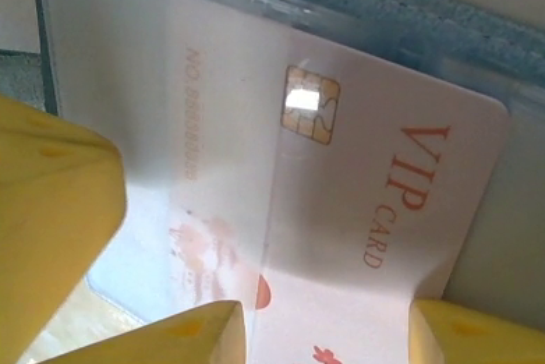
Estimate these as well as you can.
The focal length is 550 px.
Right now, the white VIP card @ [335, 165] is 2.8 cm from the gripper tips.
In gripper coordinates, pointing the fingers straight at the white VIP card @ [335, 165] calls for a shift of 0.1 cm right and 2.7 cm up.
